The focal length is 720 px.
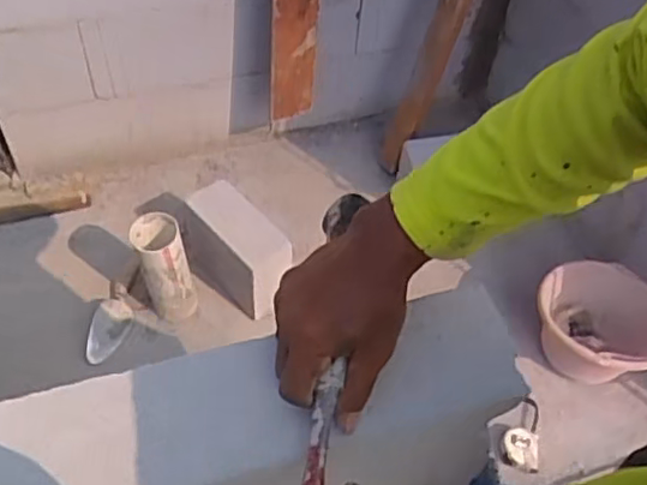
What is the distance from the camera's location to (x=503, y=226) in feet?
1.53

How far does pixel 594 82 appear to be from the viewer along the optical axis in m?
0.41

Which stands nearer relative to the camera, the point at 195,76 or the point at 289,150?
the point at 195,76

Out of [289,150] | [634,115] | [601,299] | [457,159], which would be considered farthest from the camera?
[289,150]

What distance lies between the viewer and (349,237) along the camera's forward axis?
48.9cm

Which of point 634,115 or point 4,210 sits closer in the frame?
point 634,115

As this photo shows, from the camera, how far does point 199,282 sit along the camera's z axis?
62.87 inches

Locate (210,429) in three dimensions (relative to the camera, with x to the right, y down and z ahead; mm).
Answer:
(-79, 130, 503)

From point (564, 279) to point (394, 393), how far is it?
99.2 centimetres

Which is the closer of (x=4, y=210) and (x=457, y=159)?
(x=457, y=159)

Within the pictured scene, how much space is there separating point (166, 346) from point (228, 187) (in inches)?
13.87

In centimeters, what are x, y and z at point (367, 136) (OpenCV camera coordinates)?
(11.6, -27.9, 190.1)

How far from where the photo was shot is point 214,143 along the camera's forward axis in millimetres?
1750

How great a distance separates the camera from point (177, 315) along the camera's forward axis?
1.50 metres

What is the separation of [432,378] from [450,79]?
1.44m

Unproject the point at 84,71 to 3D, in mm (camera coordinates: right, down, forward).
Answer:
(-509, -365, 1534)

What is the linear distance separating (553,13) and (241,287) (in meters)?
0.98

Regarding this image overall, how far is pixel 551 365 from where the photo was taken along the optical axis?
4.840 ft

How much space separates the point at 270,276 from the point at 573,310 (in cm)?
61.2

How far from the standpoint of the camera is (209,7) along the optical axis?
1.46 metres

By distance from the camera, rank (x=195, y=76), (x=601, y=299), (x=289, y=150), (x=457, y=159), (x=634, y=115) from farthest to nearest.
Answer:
(x=289, y=150) > (x=195, y=76) > (x=601, y=299) > (x=457, y=159) > (x=634, y=115)

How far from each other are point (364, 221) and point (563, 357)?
1.13m

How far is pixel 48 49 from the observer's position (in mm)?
1490
